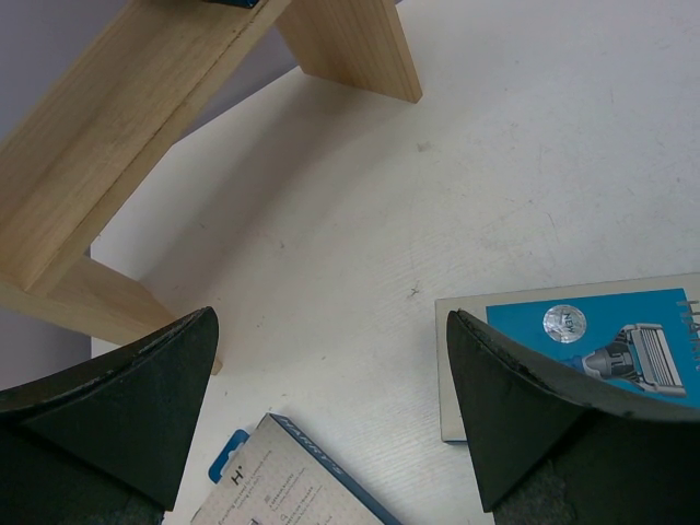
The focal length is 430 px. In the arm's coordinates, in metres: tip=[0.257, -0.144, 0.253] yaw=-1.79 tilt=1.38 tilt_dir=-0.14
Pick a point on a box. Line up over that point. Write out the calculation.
Box: at (626, 333)
Going straight down, the gripper lands at: (453, 418)
Offset right in the picture: about 0.130 m
Offset up in the picture: about 0.045 m
Picture right, in the arm's axes = (cos(yaw), sin(yaw)) = (cos(-1.79), sin(-1.79)) = (-0.217, -0.976)
Picture up, in the arm's axes = (-sin(yaw), cos(yaw)) = (0.976, -0.217)
Move = offset right * picture right + offset up * picture up = 0.130 * (-0.217, -0.976) + 0.045 * (0.976, -0.217) = (0.016, -0.137) m
Goal = tip + move = (0.257, -0.144) + (0.016, -0.137) = (0.273, -0.281) m
Length of the move = sqrt(0.016^2 + (-0.137)^2) = 0.138 m
Lined up already (within 0.02 m)? 0.138 >= 0.02, so no
